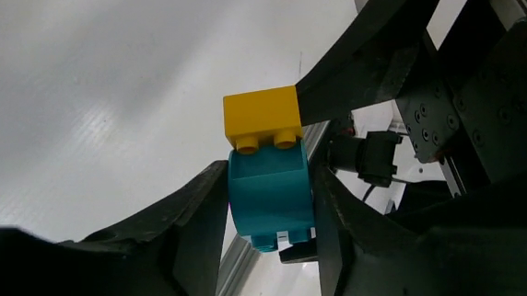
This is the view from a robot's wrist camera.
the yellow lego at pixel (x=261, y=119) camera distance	15 cm
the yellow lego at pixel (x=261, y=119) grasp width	3 cm
